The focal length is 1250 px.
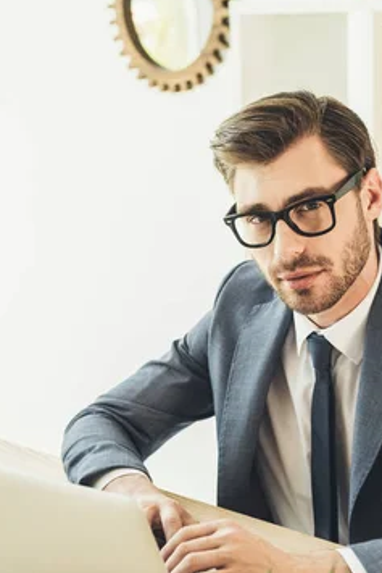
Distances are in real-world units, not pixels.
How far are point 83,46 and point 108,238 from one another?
1.86 ft

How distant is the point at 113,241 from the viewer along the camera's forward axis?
371 cm

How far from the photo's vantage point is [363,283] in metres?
1.92

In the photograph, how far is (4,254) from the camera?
4080mm

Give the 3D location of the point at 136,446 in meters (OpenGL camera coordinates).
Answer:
(-0.09, -0.27, -2.13)

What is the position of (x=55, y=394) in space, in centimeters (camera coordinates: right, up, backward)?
(-43, -34, -402)

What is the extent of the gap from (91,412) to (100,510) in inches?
27.9

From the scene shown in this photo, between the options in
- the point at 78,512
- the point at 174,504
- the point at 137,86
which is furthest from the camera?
the point at 137,86

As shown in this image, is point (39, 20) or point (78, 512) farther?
point (39, 20)

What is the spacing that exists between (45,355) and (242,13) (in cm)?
159

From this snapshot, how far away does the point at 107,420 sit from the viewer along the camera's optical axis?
208 cm

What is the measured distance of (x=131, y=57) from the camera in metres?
3.48

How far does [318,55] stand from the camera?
9.71ft

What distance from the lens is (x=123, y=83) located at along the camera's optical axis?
140 inches

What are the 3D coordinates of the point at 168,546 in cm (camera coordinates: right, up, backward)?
(-3, -32, -158)

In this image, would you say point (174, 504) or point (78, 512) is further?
point (174, 504)

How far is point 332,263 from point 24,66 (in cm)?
222

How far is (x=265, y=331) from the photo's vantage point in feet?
6.65

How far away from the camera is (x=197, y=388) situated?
2.20 metres

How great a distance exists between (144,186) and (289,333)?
1.63 m

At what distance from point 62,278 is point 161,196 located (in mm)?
541

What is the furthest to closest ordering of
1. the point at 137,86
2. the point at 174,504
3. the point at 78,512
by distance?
the point at 137,86, the point at 174,504, the point at 78,512

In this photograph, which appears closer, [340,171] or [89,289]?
[340,171]
